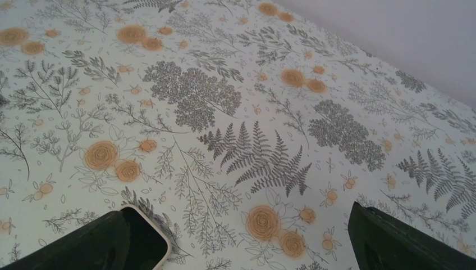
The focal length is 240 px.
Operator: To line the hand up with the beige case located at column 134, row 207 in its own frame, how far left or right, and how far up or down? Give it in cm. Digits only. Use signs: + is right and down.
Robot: -12.2, 11.3
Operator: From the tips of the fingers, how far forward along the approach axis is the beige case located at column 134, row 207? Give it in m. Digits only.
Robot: 0.132
